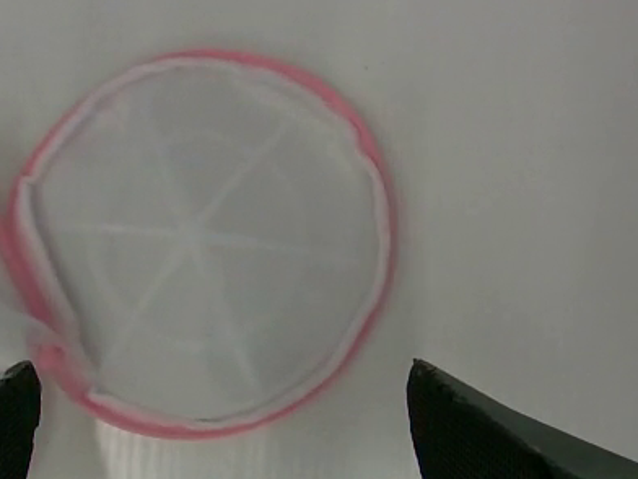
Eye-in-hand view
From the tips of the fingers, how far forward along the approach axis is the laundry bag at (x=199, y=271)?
The laundry bag at (x=199, y=271): 9.9 centimeters.
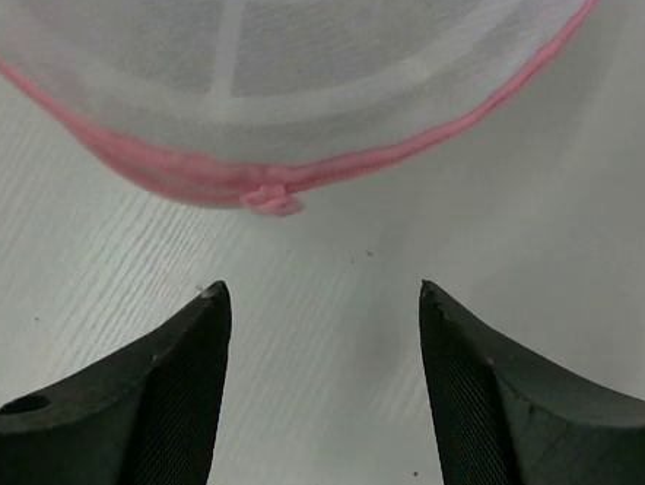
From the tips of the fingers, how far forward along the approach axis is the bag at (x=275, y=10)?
The bag at (x=275, y=10): 2.6 centimeters.
